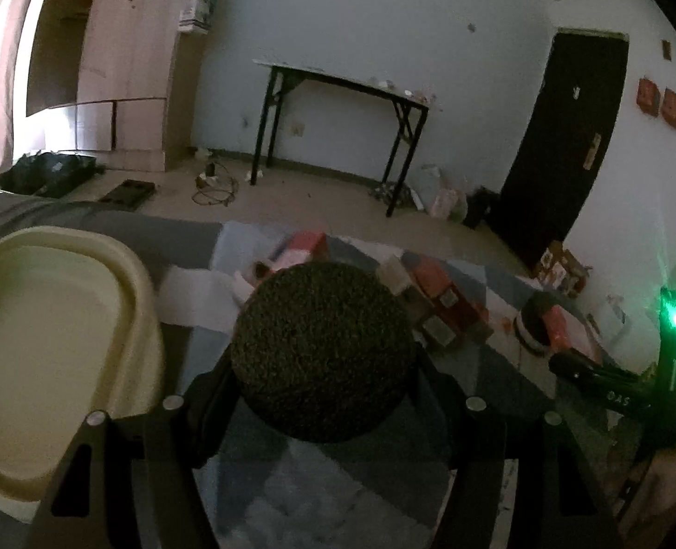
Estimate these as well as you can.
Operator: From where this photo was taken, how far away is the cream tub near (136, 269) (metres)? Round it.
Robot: 0.20m
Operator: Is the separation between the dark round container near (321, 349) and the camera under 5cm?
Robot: nope
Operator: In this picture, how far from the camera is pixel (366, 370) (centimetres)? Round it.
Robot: 9cm
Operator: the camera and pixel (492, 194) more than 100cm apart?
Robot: yep
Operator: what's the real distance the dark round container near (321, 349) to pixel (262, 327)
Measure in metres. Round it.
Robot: 0.02m
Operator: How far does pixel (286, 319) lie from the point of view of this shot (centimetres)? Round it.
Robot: 9cm
